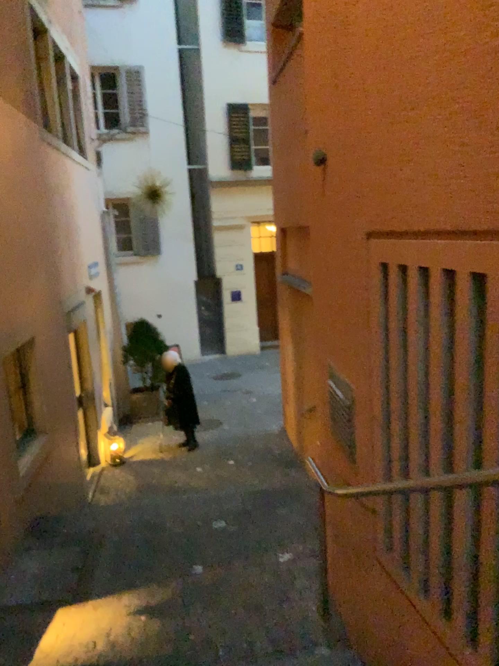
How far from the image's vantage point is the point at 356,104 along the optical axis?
6.70 ft

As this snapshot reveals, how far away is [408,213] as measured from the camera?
1751 mm

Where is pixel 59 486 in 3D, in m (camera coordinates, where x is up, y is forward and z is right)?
(-1.39, 4.81, -1.63)

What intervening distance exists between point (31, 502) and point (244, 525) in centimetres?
172

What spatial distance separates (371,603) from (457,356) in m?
1.39

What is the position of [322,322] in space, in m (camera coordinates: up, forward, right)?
(0.02, 2.78, 0.37)

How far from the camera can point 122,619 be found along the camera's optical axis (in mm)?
3199

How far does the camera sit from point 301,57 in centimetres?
286

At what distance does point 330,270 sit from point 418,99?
100 centimetres

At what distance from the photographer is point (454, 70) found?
1447 mm

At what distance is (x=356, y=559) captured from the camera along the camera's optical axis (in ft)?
8.38

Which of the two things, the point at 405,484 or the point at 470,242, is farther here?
the point at 405,484

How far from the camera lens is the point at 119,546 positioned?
4008mm

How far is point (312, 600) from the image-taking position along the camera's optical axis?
322 centimetres

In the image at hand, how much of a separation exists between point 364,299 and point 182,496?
3186 millimetres

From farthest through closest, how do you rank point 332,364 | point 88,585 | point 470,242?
point 88,585, point 332,364, point 470,242

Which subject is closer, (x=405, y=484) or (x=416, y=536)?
(x=405, y=484)

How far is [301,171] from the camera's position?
308 centimetres

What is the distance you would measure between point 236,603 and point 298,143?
268 centimetres

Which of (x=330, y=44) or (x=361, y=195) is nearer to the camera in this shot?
(x=361, y=195)

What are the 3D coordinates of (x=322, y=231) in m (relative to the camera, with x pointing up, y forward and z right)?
(0.44, 2.58, 0.34)

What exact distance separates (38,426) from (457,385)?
4.20 m

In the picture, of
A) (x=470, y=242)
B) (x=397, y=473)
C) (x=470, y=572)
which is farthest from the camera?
(x=397, y=473)
